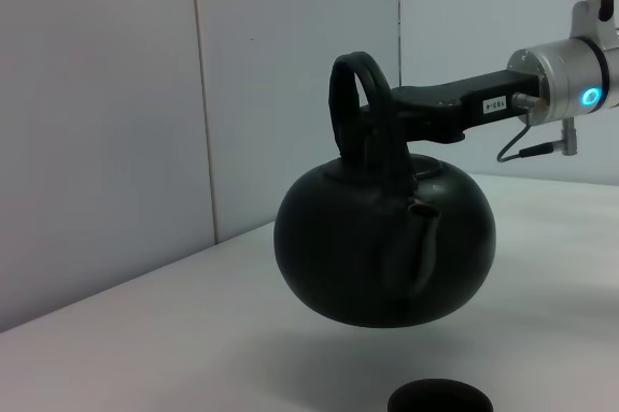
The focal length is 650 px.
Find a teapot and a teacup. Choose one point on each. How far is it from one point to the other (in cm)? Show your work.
Teapot: at (383, 246), depth ≈ 32.7 cm
Teacup: at (438, 410), depth ≈ 34.3 cm
Gap in the image plane ≈ 9.1 cm
Depth gap = 34.3 - 32.7 = 1.6 cm
Straight-line distance = sqrt(gap in the image plane^2 + depth gap^2) = sqrt(9.1^2 + 1.6^2) = 9.2 cm
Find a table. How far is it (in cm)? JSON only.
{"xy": [160, 349], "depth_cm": 46.4}
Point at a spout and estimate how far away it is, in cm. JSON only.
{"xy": [416, 242], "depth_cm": 32.3}
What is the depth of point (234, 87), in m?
0.691
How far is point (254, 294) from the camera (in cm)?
55.6
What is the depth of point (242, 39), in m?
0.693
